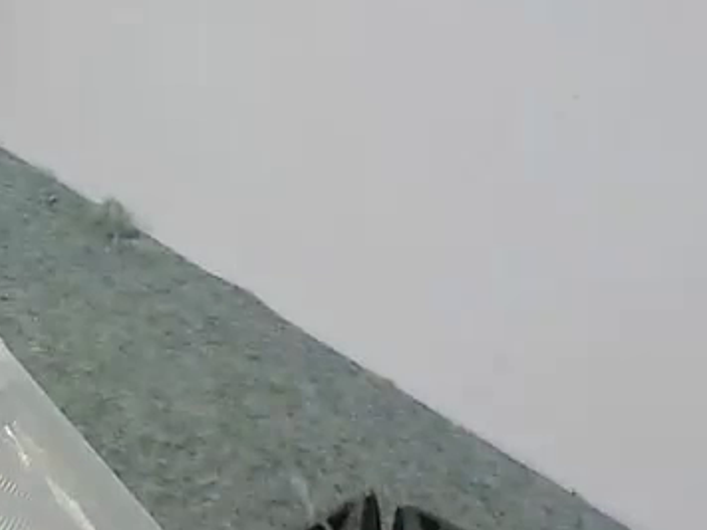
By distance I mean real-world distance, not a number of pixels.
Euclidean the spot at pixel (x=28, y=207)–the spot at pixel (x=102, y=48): 10 cm
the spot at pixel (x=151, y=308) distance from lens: 50 cm
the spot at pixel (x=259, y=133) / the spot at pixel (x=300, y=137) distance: 3 cm
